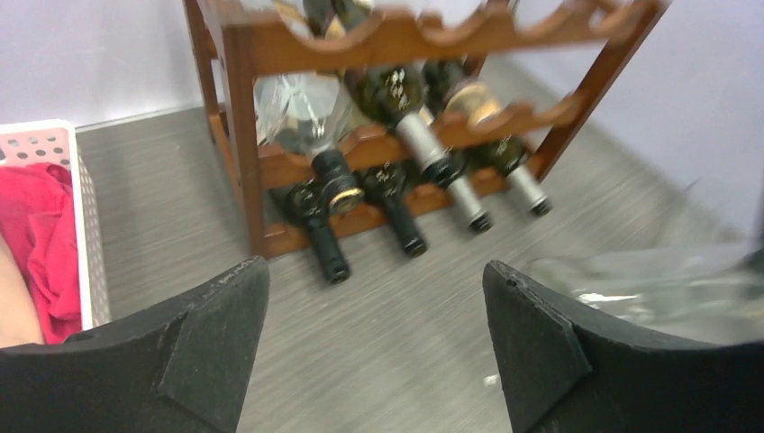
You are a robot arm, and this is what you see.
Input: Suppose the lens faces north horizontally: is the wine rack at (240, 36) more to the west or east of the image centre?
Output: west
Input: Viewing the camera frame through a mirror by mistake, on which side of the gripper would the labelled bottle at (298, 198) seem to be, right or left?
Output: right
